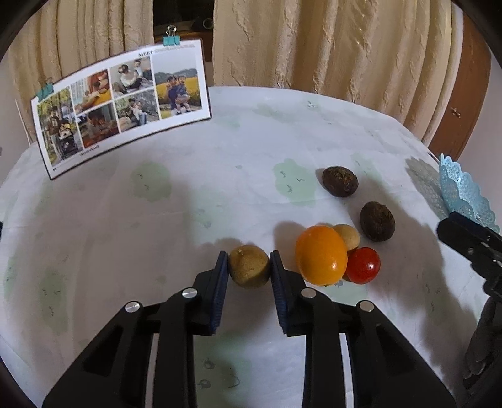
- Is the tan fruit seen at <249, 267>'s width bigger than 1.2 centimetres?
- yep
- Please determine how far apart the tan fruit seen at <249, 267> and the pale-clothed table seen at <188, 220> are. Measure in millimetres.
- ~79 millimetres
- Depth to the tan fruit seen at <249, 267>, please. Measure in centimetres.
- ~10.5 centimetres
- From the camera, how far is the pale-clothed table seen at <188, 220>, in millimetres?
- ~160 millimetres
